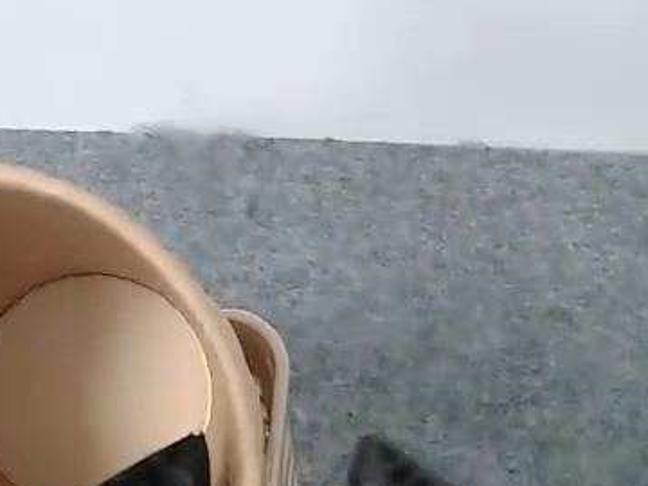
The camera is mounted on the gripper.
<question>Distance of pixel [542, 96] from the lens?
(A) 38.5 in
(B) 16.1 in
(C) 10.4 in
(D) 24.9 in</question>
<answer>B</answer>
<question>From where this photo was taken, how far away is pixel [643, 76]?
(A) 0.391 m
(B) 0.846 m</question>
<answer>A</answer>
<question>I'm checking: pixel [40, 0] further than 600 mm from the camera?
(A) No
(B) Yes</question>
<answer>A</answer>
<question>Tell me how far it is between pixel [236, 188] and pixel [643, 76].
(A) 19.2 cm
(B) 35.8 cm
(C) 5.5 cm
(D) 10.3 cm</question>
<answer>A</answer>
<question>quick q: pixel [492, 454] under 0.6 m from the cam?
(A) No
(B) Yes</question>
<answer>B</answer>
